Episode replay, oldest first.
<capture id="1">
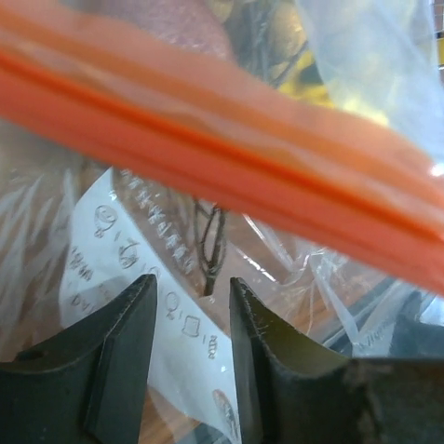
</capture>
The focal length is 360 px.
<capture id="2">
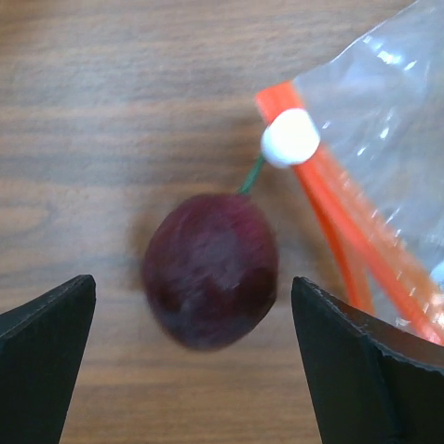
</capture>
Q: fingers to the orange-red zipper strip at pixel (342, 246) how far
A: 7 centimeters.
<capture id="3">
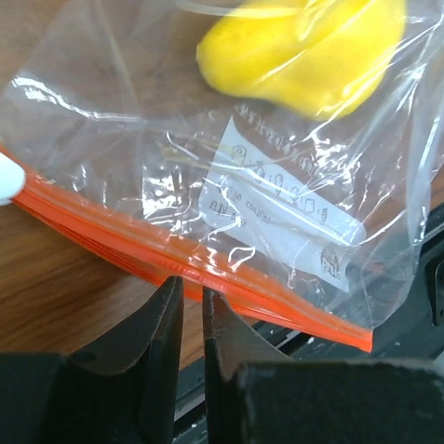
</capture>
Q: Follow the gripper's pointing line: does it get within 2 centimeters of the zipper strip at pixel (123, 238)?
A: No.
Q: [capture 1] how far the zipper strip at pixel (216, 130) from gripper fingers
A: 8 centimeters.
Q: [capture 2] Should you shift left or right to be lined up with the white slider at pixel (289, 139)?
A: Right.
